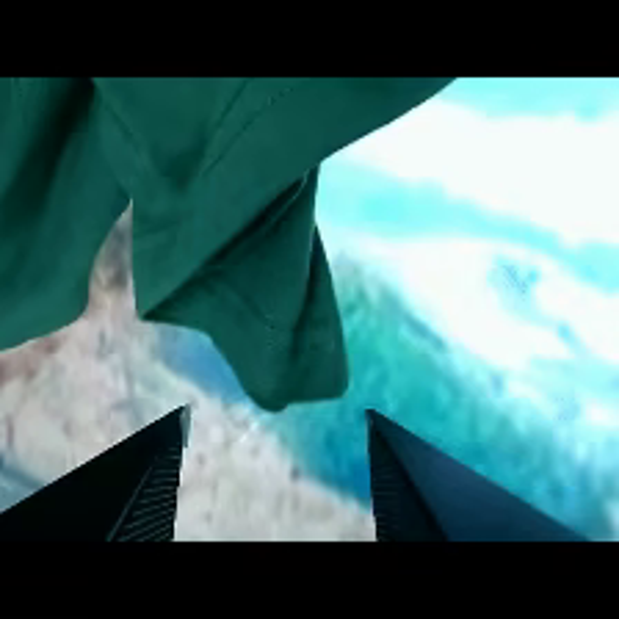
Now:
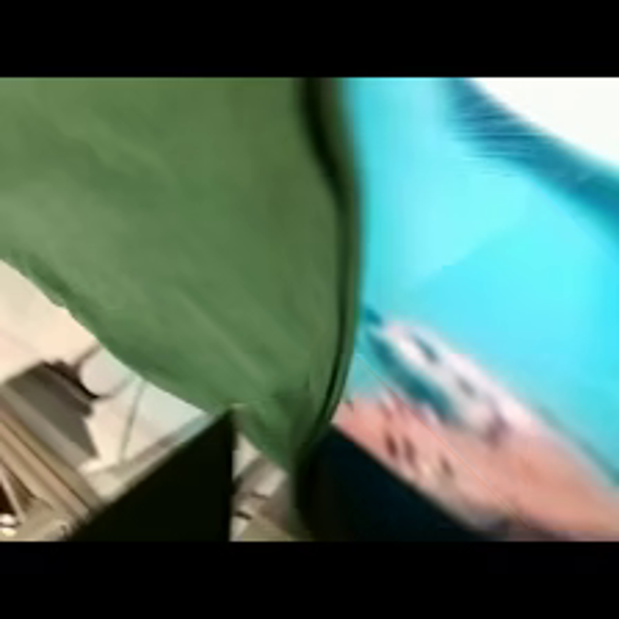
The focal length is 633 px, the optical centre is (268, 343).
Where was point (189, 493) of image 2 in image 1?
on the gripper
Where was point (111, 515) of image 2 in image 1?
on the gripper
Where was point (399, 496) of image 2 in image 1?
on the gripper
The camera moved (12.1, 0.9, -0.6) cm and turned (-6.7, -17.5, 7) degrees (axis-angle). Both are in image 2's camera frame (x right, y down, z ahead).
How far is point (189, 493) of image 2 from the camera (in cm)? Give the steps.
In image 1: it moves with the camera, so can't triangulate
Depth ≈ 13.9 cm
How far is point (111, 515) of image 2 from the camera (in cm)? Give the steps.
In image 1: it moves with the camera, so can't triangulate
Depth ≈ 13.0 cm
